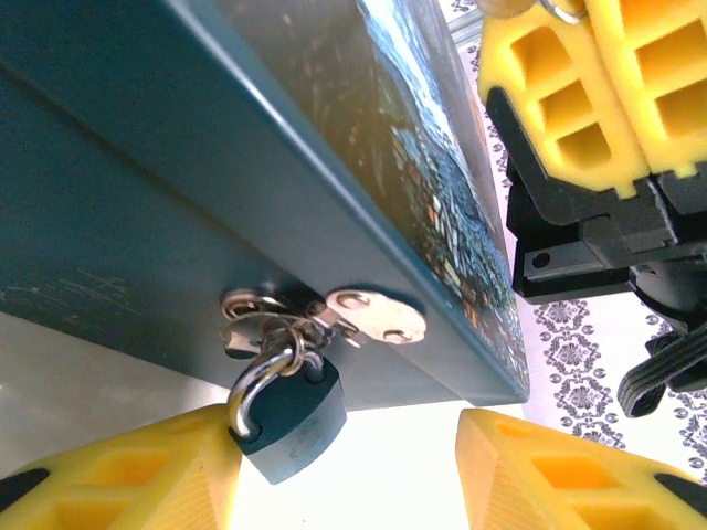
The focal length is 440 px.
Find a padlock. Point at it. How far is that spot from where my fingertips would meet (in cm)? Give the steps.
Where the fingertips would meet: pixel (349, 427), depth ≈ 9.4 cm
Padlock: pixel (293, 414), depth ≈ 8.3 cm
Forward = object depth - fingertip depth = 8.3 - 9.4 = -1.1 cm
Right of the fingertips ≈ -1.1 cm
Down from the fingertips ≈ -0.6 cm
Distance = √(forward² + right² + down²) = √((-1.1)² + (-1.1)² + (-0.6)²) = 1.7 cm
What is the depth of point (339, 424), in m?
0.09
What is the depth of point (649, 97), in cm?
8.2
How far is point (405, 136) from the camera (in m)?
0.07
